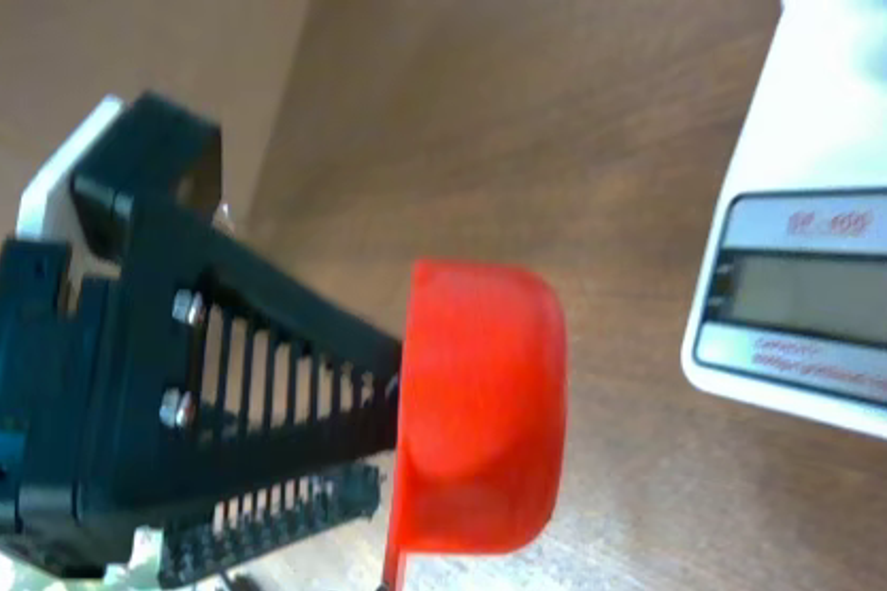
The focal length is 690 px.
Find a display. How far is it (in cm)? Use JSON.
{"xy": [834, 296], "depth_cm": 18.8}
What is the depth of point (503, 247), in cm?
36.7
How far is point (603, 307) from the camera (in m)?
0.29
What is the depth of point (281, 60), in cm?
88.0
